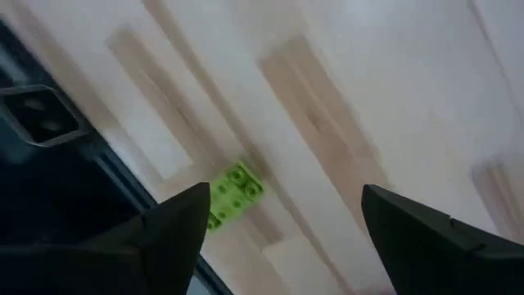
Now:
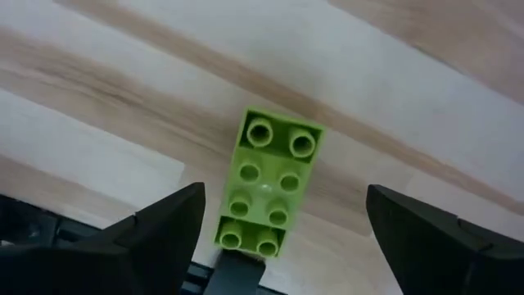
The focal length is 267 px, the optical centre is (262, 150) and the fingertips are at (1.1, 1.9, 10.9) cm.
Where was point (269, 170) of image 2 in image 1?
[231, 193]
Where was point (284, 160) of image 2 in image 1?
[241, 194]
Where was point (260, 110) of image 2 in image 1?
[243, 165]
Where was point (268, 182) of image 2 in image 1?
[227, 198]
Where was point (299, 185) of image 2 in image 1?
[240, 207]
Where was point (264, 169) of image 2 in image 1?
[229, 192]
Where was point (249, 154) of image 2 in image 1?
[227, 182]
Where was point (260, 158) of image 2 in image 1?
[231, 186]
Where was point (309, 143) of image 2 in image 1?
[255, 193]
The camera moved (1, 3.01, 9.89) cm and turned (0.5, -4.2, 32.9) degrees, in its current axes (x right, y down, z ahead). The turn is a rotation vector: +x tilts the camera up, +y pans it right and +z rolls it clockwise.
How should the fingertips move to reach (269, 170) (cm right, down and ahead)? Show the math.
Match in image 1: (231, 193)
Lens distortion: small
With the camera's turn undone = (231, 193) rotated by (-0.5, 4.2, -32.9) degrees = (279, 200)
Shift in y = 200 - 170 = 30 px
Pixels from centre = 200 - 150 = 50 px
Depth = (focal length × move down - pixels from centre × move ahead) / shift = (267 × 3.01 - 50 × 9.89) / 30 = (803.67 - 494.5) / 30 = 309.17 / 30 = 10.3 cm
Right of the camera = (x - centre x) × depth / focal length = (269 - 262) × 10.3 / 267 = 0.3 cm
Down from the camera = (y - centre y) × depth / focal length = (170 - 150) × 10.3 / 267 = 0.8 cm
Offset = (right, down, depth) - fingertips = (0.3, 0.8, 10.3) - (1.1, 1.9, 10.9) = (-0.8, -1.1, -0.6) cm
Would closing now pinch that exact spot? maybe
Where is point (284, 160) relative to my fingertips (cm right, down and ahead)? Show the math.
Match in image 1: (241, 194)
Lens distortion: small
With the camera's turn undone = (241, 194) rotated by (-0.5, 4.2, -32.9) degrees = (287, 195)
Shift in y = 195 - 160 = 35 px
Pixels from centre = 195 - 150 = 45 px
Depth = (focal length × move down - pixels from centre × move ahead) / shift = (267 × 3.01 - 45 × 9.89) / 35 = (803.67 - 445.05) / 35 = 358.62 / 35 = 10.2 cm
Right of the camera = (x - centre x) × depth / focal length = (284 - 262) × 10.2 / 267 = 0.8 cm
Down from the camera = (y - centre y) × depth / focal length = (160 - 150) × 10.2 / 267 = 0.4 cm
Offset = (right, down, depth) - fingertips = (0.8, 0.4, 10.2) - (1.1, 1.9, 10.9) = (-0.3, -1.5, -0.7) cm
Would closing now pinch that exact spot? maybe
